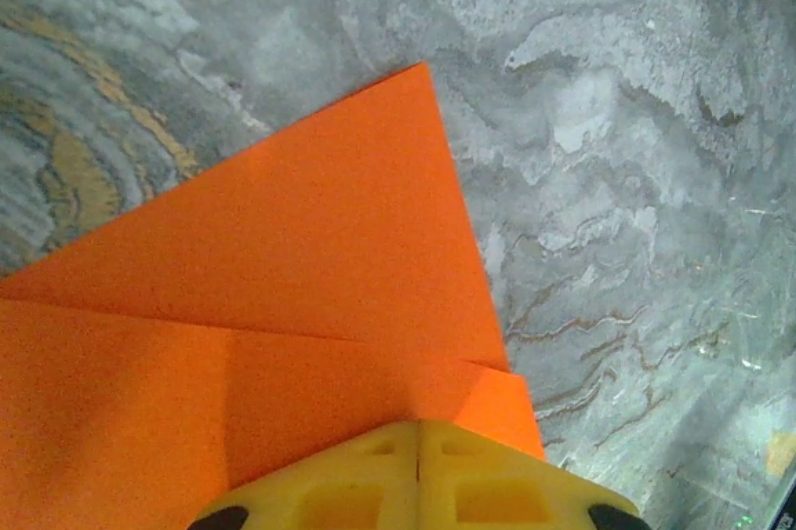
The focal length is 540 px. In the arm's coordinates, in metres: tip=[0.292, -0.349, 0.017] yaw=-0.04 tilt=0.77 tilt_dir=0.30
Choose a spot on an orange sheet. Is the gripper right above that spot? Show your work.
Orange sheet: at (101, 436)
Where the gripper would land: (406, 446)
Offset right in the picture ≈ -0.046 m
Offset up in the picture ≈ 0.022 m
Picture right, in the arm's axes = (cos(yaw), sin(yaw)) = (cos(-0.04), sin(-0.04)) = (0.999, -0.040)
Picture up, in the arm's axes = (-sin(yaw), cos(yaw)) = (0.040, 0.999)
Move = offset right * picture right + offset up * picture up = -0.046 * (0.999, -0.040) + 0.022 * (0.040, 0.999) = (-0.045, 0.024) m
Goal = tip + move = (0.292, -0.349) + (-0.045, 0.024) = (0.247, -0.325) m
Distance to move = sqrt((-0.045)^2 + 0.024^2) = 0.051 m
Lined up (within 0.02 m)? 0.051 >= 0.02, so no
